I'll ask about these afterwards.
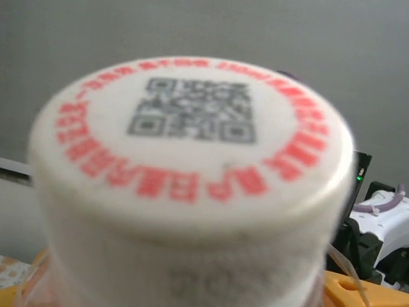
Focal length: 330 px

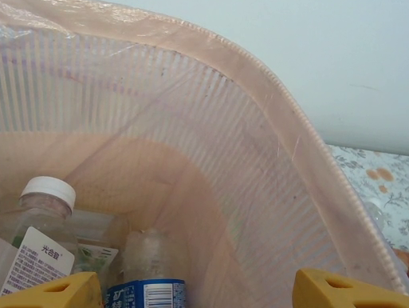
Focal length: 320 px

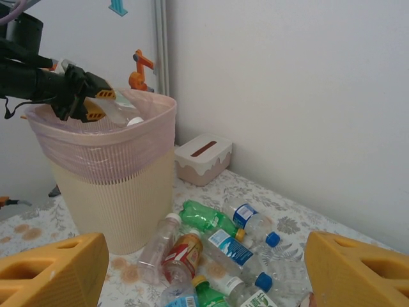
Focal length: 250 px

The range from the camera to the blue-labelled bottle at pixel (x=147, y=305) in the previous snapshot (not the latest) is 255 mm.
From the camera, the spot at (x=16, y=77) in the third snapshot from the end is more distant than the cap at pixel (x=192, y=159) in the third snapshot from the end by 718 mm.
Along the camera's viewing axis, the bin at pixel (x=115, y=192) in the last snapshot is 461 mm out.
